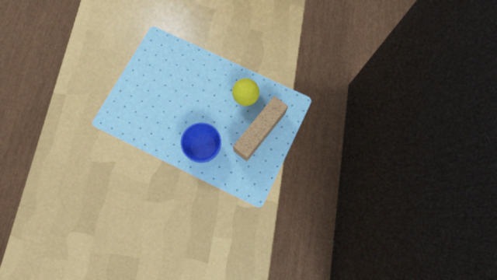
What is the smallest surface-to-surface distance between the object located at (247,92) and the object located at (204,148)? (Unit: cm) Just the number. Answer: 7.4
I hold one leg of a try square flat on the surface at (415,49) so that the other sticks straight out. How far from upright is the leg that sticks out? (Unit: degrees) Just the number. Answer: 90
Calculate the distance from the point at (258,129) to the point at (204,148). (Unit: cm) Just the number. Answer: 12.7
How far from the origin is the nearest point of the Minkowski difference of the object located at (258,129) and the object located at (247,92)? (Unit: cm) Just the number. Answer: 2.7
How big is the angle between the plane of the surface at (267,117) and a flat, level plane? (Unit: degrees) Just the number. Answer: 0
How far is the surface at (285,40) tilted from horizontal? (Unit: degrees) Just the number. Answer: 0
